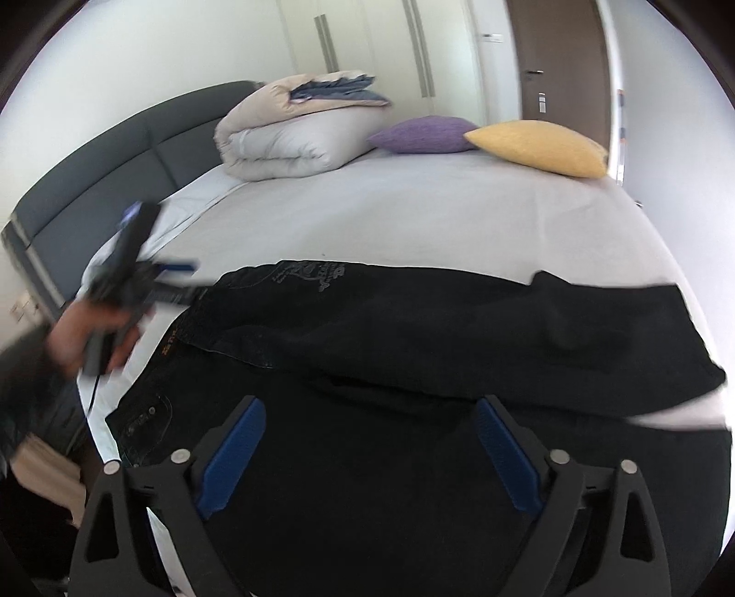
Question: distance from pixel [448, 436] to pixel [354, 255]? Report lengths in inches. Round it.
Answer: It's about 12 inches.

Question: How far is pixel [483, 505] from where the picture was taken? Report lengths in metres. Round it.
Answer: The camera is 0.15 metres from pixel [483, 505].

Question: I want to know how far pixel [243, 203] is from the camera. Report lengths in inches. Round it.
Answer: Roughly 31 inches from the viewpoint.

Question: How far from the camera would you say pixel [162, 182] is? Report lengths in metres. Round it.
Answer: I'd say 1.04 metres.

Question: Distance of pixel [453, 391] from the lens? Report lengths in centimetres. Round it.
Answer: Its depth is about 20 centimetres.

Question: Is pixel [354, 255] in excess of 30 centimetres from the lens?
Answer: Yes

